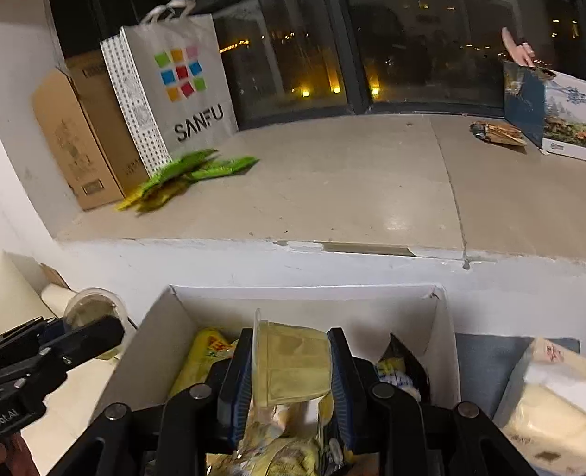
Behind the yellow jelly cup @ (291, 370), at a greater camera distance, sits the spot at pixel (326, 161), by 36 centimetres.
How much farther the spot at pixel (198, 112) is than the spot at pixel (95, 436) from the camera: 63 centimetres.
Along the camera's viewing axis, the white box @ (294, 303) is 27 centimetres out.
Between the yellow jelly cup @ (291, 370) and the spot at pixel (437, 240), the distance is 21 centimetres.
Between the spot at pixel (437, 240) and the spot at pixel (56, 215), the more distant from the lens is the spot at pixel (56, 215).
